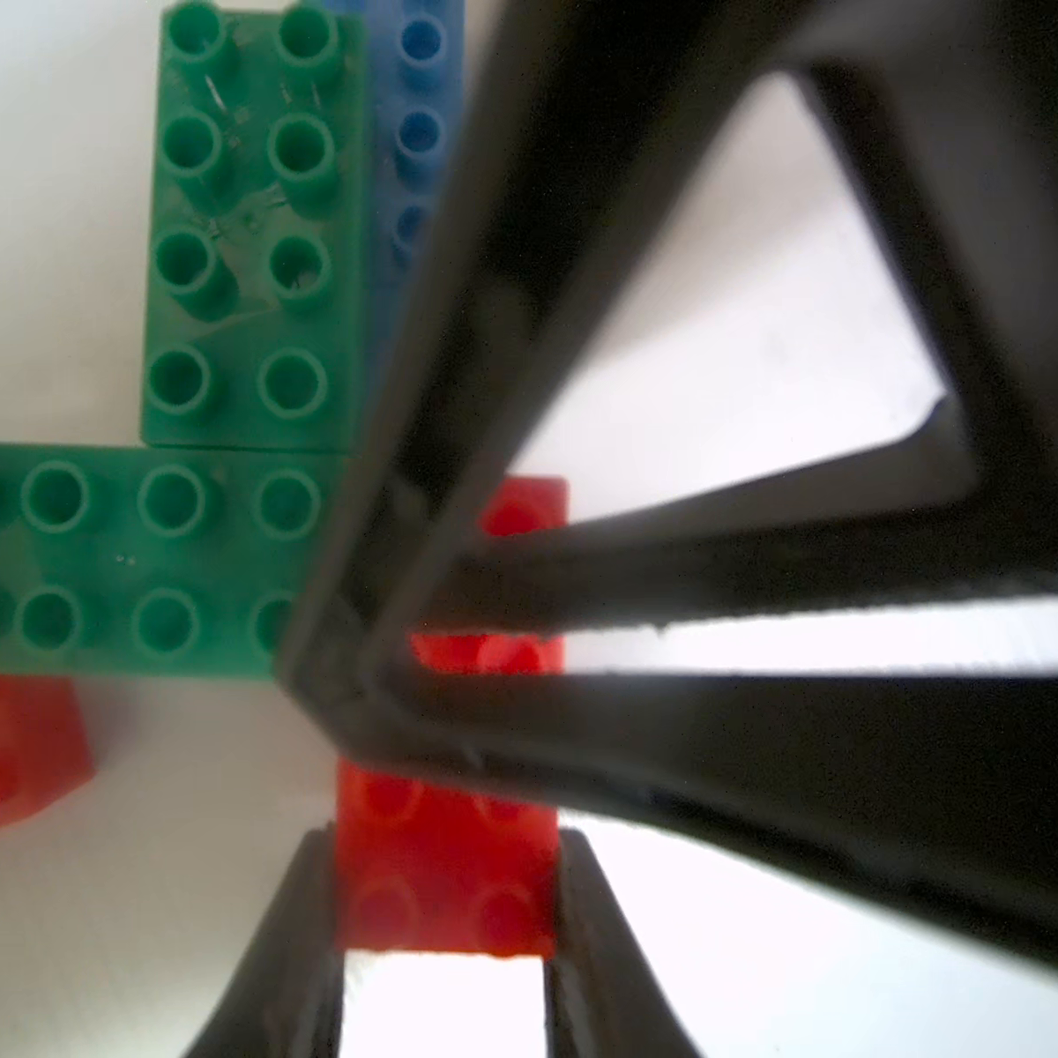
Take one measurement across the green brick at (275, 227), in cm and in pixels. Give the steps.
True size ≈ 3.2 cm
Endpoints: (151, 223), (365, 231)
Size in the image = √((365 − 151)² + (231 − 223)²) = 214 px
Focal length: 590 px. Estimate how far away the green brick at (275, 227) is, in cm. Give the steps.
Depth = focal length × true size ÷ size in the image = 590 × 3.2 ÷ 214 = 8.8 cm
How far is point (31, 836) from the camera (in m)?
0.121
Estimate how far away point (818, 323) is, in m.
0.127
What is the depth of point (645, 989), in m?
0.063
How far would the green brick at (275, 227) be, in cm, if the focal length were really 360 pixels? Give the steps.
Depth = focal length × true size ÷ size in the image = 360 × 3.2 ÷ 214 = 5.4 cm
